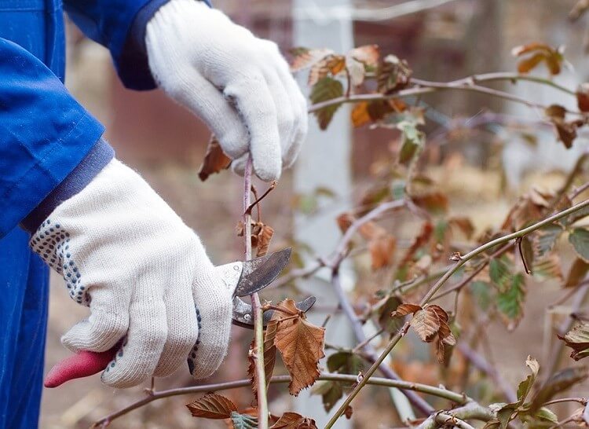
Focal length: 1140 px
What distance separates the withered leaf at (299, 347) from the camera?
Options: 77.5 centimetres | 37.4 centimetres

77.5 centimetres

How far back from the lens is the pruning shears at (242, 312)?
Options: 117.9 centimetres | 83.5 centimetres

83.5 centimetres

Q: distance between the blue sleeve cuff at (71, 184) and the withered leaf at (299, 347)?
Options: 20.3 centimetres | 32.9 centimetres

20.3 centimetres

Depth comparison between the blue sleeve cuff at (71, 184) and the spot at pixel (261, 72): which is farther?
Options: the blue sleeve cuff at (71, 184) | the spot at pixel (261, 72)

the spot at pixel (261, 72)

